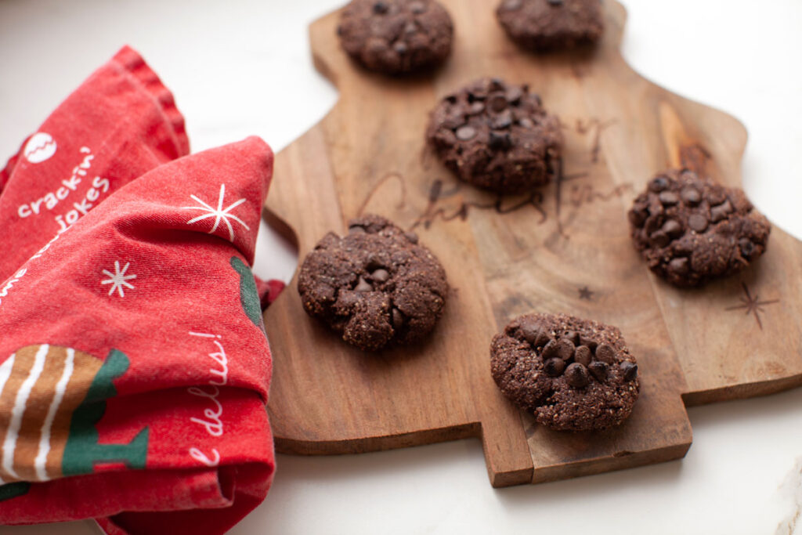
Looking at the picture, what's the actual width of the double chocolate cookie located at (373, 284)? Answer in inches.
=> 2.4
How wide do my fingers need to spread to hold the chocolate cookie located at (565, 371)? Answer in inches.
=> 2.4
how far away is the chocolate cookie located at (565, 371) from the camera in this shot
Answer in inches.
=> 17.4
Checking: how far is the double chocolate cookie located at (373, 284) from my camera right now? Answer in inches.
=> 18.2
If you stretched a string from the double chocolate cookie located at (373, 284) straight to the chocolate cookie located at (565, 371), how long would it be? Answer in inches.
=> 3.4
